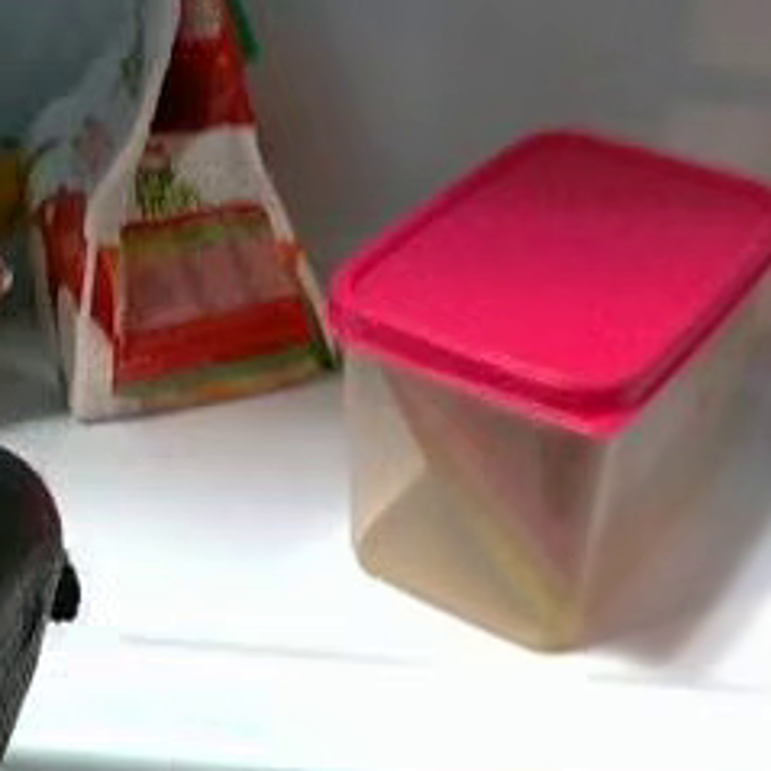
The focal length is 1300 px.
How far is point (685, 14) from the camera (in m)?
0.337
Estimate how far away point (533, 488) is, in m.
0.231
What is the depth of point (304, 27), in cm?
34.0
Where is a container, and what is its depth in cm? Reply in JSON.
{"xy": [546, 330], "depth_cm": 22.3}
